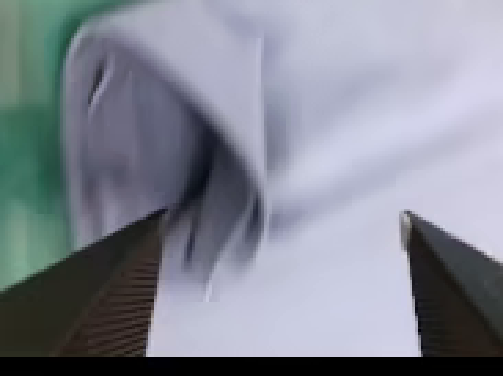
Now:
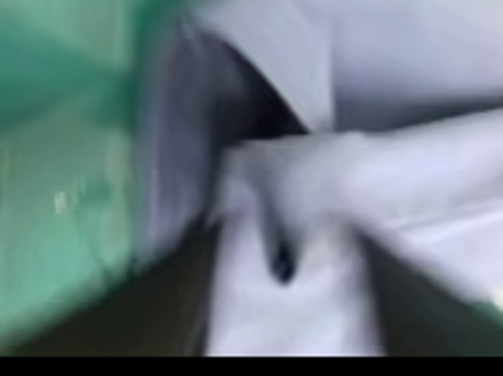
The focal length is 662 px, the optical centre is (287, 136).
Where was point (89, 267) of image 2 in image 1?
out of view
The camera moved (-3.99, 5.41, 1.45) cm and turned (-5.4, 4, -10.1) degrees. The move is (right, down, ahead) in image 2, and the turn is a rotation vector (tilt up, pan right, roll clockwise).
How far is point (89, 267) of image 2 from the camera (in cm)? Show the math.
Match in image 1: out of view, so can't triangulate
Depth by eye ~ 23.9 cm
